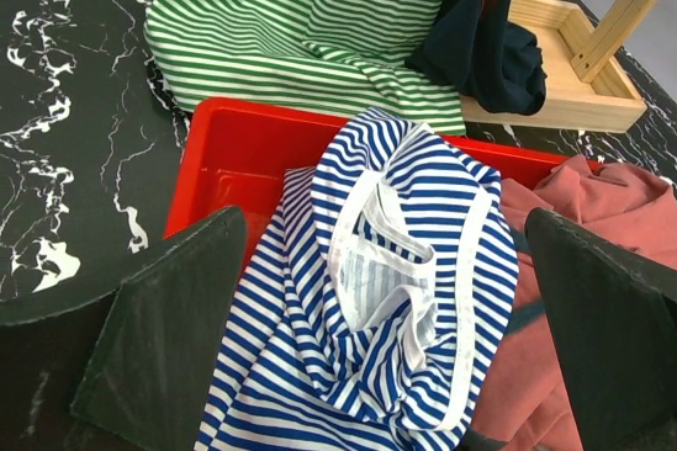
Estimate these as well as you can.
Find the red tray at x=242, y=146 in the image. Is the striped cloth at x=371, y=308 to the right or left of it? -> right
On which side of the gripper does the fabric at x=475, y=51 appear in the picture, right or left? -> right
If the red tray at x=242, y=146 is your reference, is the fabric at x=475, y=51 up or down in this image? -> up
would the gripper's fingertips end up beyond the red tray at x=242, y=146 after going 0.1 metres forward? -> no
